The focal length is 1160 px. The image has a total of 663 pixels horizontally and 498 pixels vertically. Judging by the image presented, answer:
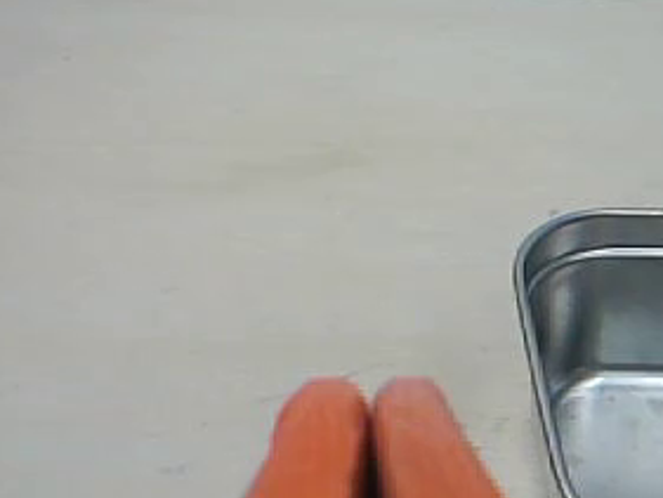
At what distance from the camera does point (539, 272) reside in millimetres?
367

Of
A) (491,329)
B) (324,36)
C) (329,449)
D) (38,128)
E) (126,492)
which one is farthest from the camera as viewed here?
(324,36)

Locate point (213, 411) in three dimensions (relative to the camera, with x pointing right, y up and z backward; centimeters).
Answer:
(-3.8, -5.2, -38.2)

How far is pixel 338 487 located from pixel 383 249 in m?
0.362

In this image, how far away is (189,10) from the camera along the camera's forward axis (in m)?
0.630

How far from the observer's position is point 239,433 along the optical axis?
37.6 centimetres

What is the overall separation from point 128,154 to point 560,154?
191mm

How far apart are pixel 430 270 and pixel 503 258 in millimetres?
30

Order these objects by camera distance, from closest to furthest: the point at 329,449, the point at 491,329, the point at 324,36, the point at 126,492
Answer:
the point at 329,449 → the point at 126,492 → the point at 491,329 → the point at 324,36

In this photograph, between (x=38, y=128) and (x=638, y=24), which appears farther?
(x=638, y=24)

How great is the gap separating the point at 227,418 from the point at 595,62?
1.005ft

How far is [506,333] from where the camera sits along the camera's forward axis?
415 millimetres

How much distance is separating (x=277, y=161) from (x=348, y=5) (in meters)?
0.168

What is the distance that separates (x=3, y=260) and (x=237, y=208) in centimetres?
9.3

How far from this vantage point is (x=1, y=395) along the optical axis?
1.276 feet

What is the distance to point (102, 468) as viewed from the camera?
1.193ft

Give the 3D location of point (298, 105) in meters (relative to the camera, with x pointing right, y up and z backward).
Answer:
(-0.016, 0.068, -0.547)

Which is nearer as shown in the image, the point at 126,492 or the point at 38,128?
the point at 126,492

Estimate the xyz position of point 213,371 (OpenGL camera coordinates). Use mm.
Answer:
(-40, -41, -398)

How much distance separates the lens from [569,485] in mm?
275

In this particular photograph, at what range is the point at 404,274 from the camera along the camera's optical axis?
0.442m

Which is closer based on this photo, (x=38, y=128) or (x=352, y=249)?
(x=352, y=249)

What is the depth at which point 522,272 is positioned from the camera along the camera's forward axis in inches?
13.46
